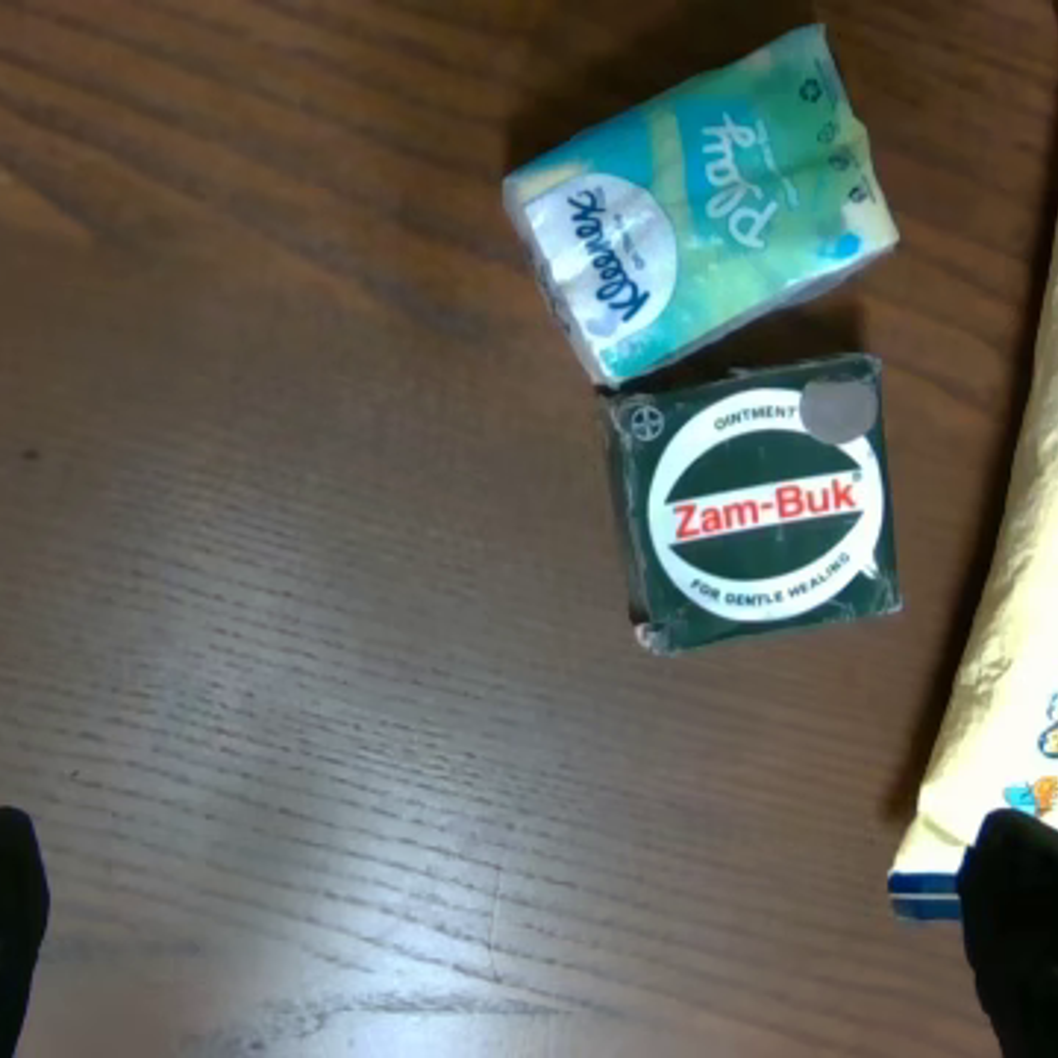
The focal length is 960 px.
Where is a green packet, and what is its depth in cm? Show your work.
Location: (700, 216)
Opposite edges: (546, 285), (865, 134)
Size in the image = √((865 - 546)² + (285 - 134)²) = 353 px
Physical size ≈ 7.6 cm
Distance from the camera = focal length · physical size / size in the image = 960 · 7.6 / 353 = 20.7 cm
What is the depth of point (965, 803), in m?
0.239
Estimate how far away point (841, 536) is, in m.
0.226
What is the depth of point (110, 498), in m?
0.243
